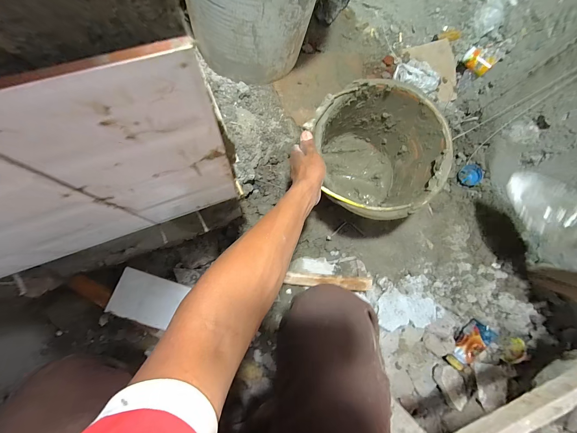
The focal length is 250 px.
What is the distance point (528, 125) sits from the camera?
627mm

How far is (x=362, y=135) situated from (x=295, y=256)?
364mm

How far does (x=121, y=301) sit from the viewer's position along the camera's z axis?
0.56 m

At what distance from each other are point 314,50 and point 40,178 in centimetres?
74.2

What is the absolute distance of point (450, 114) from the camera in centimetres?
74.7

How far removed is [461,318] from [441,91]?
0.67 metres

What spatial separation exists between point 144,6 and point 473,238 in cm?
85.3

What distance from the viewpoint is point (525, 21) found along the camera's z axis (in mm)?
789

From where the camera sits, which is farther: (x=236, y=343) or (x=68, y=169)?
(x=236, y=343)

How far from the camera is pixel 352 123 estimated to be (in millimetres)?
617

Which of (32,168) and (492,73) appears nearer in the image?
(32,168)

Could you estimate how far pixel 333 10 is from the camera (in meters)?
0.73

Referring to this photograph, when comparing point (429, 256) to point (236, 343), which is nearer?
point (236, 343)

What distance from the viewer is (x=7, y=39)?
108 millimetres

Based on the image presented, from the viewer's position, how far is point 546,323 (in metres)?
0.66

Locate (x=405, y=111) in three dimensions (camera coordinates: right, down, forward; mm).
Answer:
(259, -231, 556)

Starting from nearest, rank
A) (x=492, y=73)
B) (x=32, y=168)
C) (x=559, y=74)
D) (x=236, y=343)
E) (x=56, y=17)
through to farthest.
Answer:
(x=56, y=17)
(x=32, y=168)
(x=236, y=343)
(x=559, y=74)
(x=492, y=73)

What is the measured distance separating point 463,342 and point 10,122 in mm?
896

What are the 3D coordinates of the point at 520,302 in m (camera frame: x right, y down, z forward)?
(0.610, 0.225, 0.663)

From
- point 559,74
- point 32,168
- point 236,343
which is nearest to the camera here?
point 32,168

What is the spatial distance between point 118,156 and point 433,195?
0.51m

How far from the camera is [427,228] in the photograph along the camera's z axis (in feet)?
2.30

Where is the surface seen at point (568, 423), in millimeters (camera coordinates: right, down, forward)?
(731, 542, 659)
